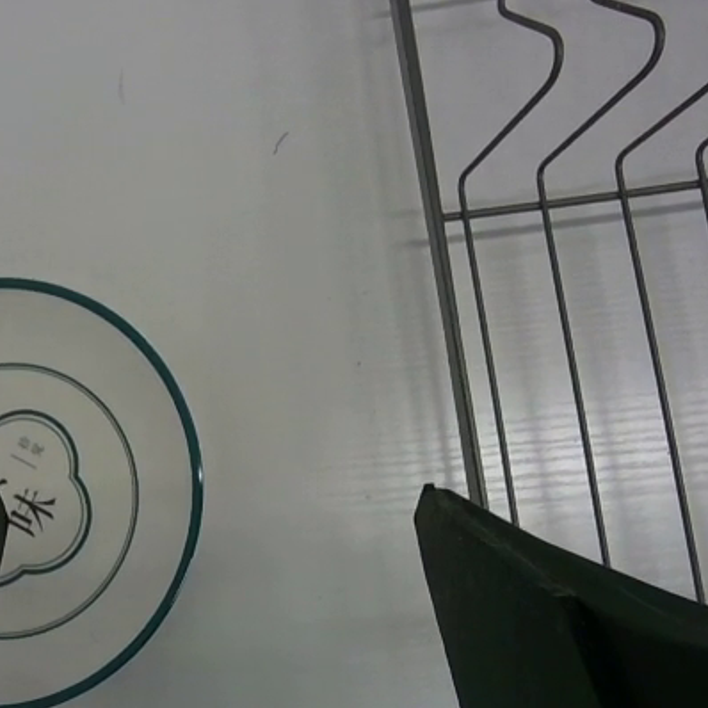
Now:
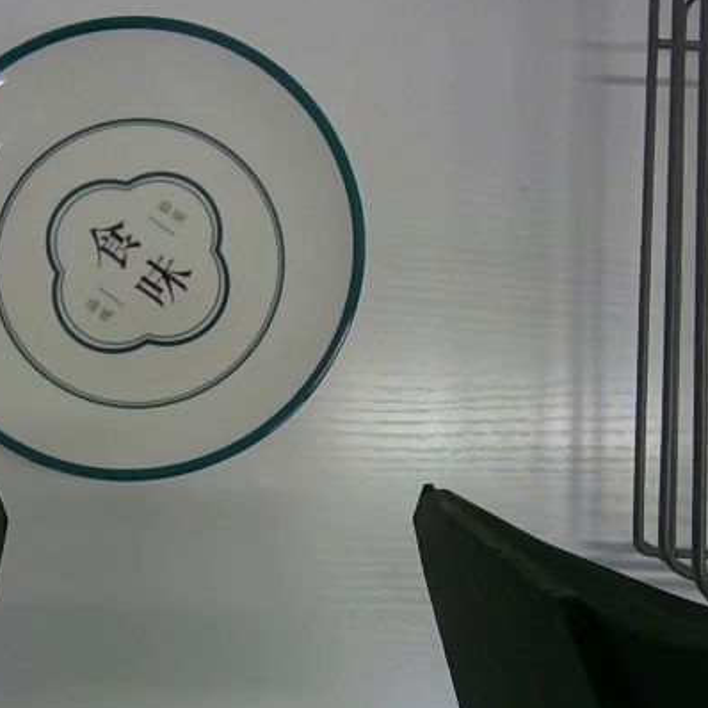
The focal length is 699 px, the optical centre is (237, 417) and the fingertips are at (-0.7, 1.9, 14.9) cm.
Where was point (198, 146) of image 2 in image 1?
[47, 382]
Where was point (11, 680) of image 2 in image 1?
out of view
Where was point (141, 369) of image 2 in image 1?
[20, 599]
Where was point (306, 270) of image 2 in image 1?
[157, 481]
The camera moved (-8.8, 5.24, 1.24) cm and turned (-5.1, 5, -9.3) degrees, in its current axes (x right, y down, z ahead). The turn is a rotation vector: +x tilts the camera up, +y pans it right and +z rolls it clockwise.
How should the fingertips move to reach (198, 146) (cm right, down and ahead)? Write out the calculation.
Match in image 1: (47, 382)
Lens distortion: small
With the camera's turn undone = (47, 382) rotated by (5.1, -5, 9.3) degrees = (-9, 281)
Shift in x = -9 - 198 = -207 px
Pixels from centre = -9 - 237 = -246 px
Depth = (focal length · move right - pixels from centre · move ahead) / shift = (699 · (-8.8) - (-246) · 1.24) / (-207) = (-6151.2 - (-305.04)) / (-207) = -5846.16 / (-207) = 28.2 cm
Right of the camera = (x - centre x) · depth / focal length = (198 - 237) · 28.2 / 699 = -1.6 cm
Down from the camera = (y - centre y) · depth / focal length = (146 - 417) · 28.2 / 699 = -10.9 cm
Offset = (right, down, depth) - fingertips = (-1.6, -10.9, 28.2) - (-0.7, 1.9, 14.9) = (-0.9, -12.8, 13.3) cm
Between the fingers? no
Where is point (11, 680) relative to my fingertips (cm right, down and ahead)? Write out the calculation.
Match in image 1: out of view, so can't triangulate
Depth by eye ≈ 27.1 cm
Right of the camera = (x - centre x) · depth / focal length = (11 - 237) · 27.1 / 699 = -8.8 cm
Down from the camera = (y - centre y) · depth / focal length = (680 - 417) · 27.1 / 699 = 10.2 cm
Offset = (right, down, depth) - fingertips = (-8.8, 10.2, 27.1) - (-0.7, 1.9, 14.9) = (-8.1, 8.3, 12.2) cm
Between the fingers? no
